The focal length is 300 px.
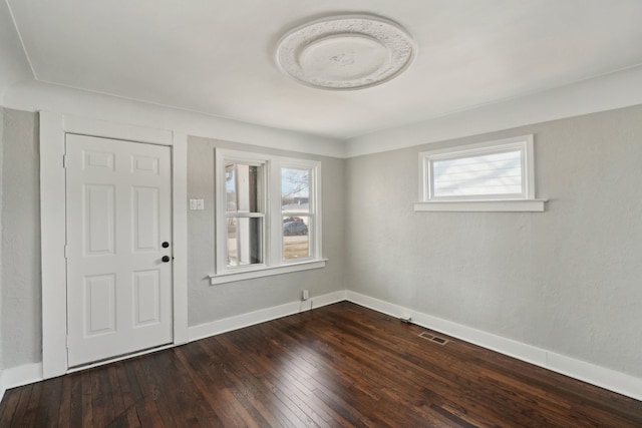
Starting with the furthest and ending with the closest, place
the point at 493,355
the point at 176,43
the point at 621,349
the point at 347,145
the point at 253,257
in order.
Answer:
1. the point at 347,145
2. the point at 253,257
3. the point at 493,355
4. the point at 621,349
5. the point at 176,43

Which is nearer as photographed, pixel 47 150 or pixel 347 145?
pixel 47 150

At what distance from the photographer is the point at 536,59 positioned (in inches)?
82.5

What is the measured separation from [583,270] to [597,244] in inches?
9.4

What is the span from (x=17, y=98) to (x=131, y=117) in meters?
0.77

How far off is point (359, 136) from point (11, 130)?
361 cm

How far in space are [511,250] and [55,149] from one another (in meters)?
4.18

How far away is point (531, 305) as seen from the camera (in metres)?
2.78

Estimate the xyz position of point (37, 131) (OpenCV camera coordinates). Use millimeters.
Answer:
(-2321, -674, 2459)

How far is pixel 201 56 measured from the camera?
202 centimetres

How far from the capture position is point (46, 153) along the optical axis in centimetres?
248

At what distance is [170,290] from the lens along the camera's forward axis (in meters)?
3.11

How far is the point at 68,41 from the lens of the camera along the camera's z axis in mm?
1843

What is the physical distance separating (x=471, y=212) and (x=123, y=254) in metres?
3.50

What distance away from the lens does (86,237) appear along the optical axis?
267cm

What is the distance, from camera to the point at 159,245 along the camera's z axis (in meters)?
3.05

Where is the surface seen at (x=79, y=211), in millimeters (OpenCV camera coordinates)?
(-2114, -18, 2631)

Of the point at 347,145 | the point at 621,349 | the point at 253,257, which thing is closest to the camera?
the point at 621,349

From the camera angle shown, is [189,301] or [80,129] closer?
[80,129]

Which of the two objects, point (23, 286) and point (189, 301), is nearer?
point (23, 286)

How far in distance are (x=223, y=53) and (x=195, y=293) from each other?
2.42m

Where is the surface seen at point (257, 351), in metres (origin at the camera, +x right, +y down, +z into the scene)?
(-0.63, 1.36, 2.97)

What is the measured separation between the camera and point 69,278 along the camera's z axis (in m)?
2.59
